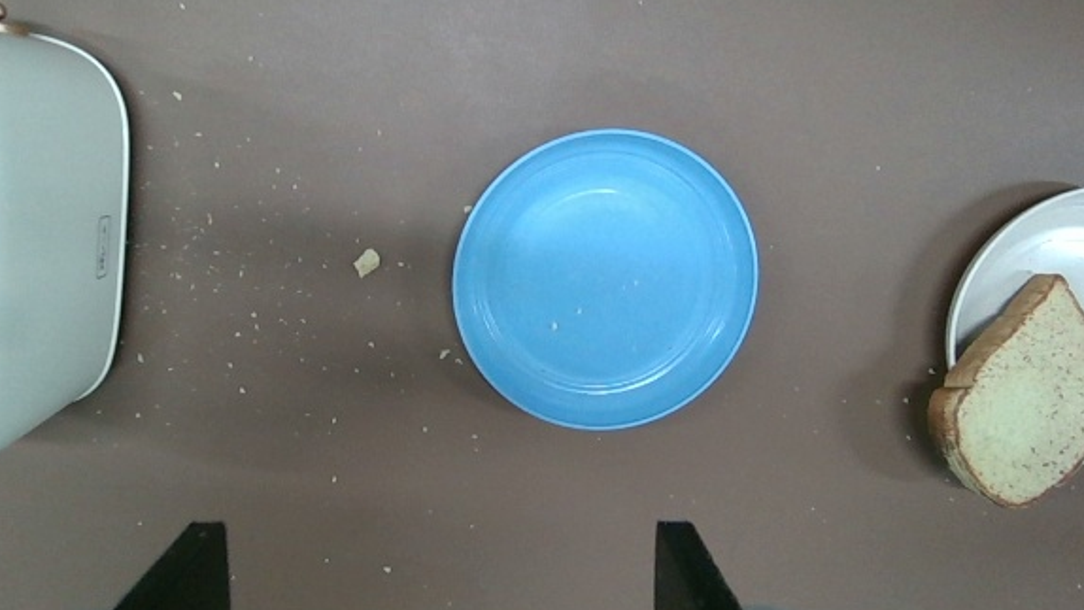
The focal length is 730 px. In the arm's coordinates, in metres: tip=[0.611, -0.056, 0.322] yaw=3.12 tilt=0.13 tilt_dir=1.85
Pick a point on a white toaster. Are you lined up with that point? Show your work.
White toaster: pixel (2, 121)
Going straight down, the gripper lands at: (454, 257)
Error right in the image: about -0.200 m
Error up in the image: about 0.092 m
Image right, in the arm's axes = (cos(yaw), sin(yaw)) = (cos(3.12), sin(3.12)) = (-1.000, 0.022)
Image up, in the arm's axes = (-sin(yaw), cos(yaw)) = (-0.022, -1.000)
Move = error right * image right + error up * image up = -0.200 * (-1.000, 0.022) + 0.092 * (-0.022, -1.000) = (0.198, -0.096) m
New position = tip + move = (0.611, -0.056) + (0.198, -0.096) = (0.809, -0.152) m
Distance to move = sqrt(0.198^2 + (-0.096)^2) = 0.220 m
Lined up (within 0.02 m)? 0.220 >= 0.02, so no
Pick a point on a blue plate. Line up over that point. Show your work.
Blue plate: pixel (607, 257)
Going straight down, the gripper lands at: (454, 257)
Error right in the image: about 0.100 m
Error up in the image: about -0.006 m
Image right, in the arm's axes = (cos(yaw), sin(yaw)) = (cos(3.12), sin(3.12)) = (-1.000, 0.022)
Image up, in the arm's axes = (-sin(yaw), cos(yaw)) = (-0.022, -1.000)
Move = error right * image right + error up * image up = 0.100 * (-1.000, 0.022) + (-0.006) * (-0.022, -1.000) = (-0.100, 0.008) m
New position = tip + move = (0.611, -0.056) + (-0.100, 0.008) = (0.511, -0.048) m
Distance to move = sqrt((-0.100)^2 + 0.008^2) = 0.100 m
Lined up to begin with (within 0.02 m)? 0.100 >= 0.02, so no
